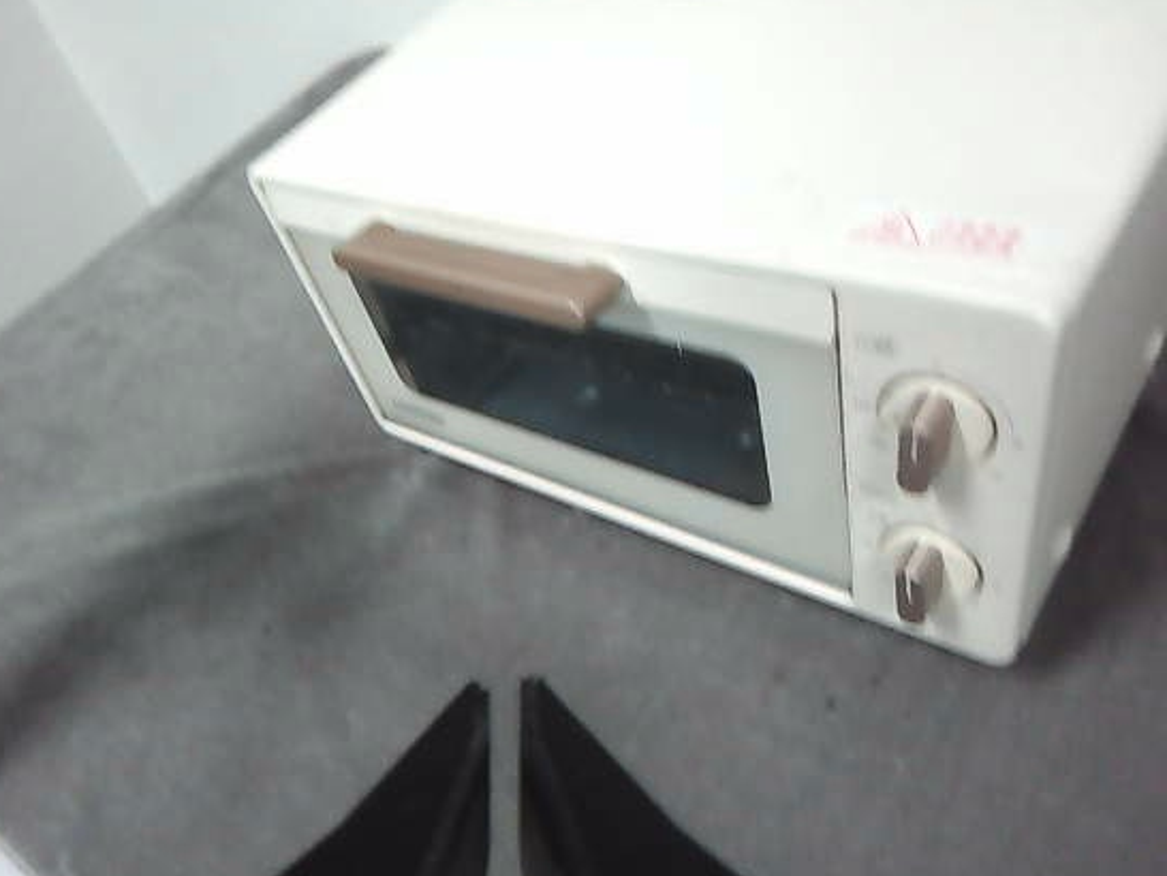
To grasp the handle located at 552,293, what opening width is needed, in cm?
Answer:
2.3 cm
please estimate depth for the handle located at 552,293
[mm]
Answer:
353 mm
